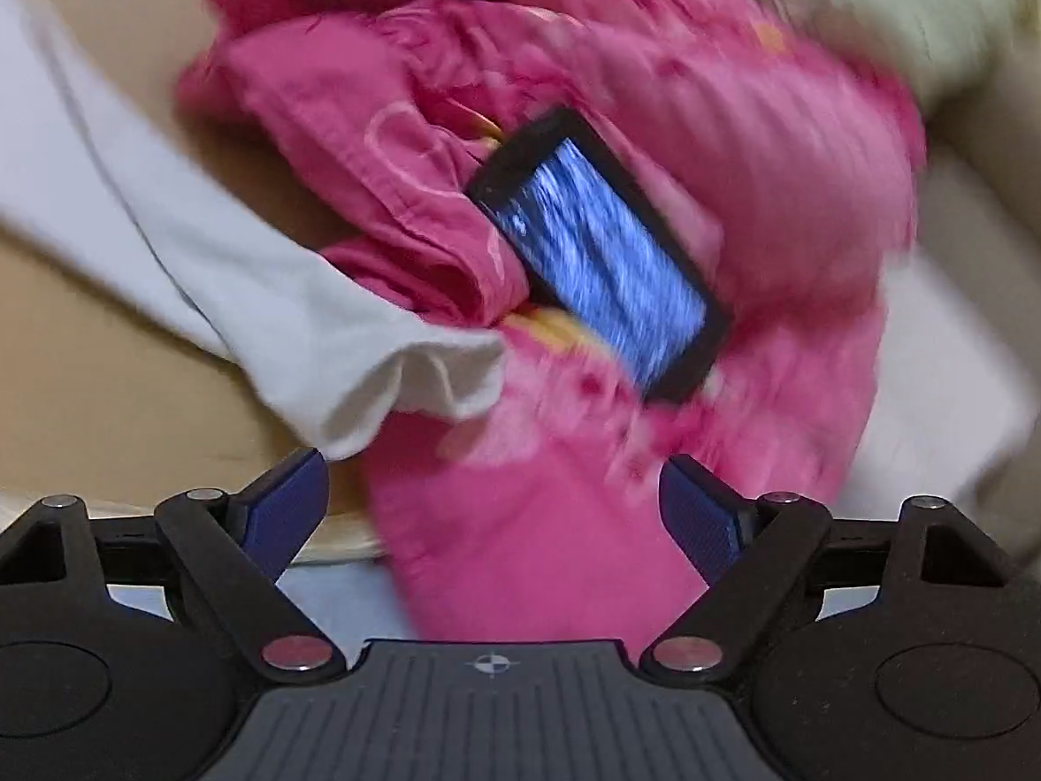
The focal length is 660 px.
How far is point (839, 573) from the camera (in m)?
0.079
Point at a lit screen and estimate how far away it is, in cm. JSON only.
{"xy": [603, 257], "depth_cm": 31.7}
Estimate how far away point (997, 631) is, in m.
0.050
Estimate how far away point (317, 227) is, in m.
0.305
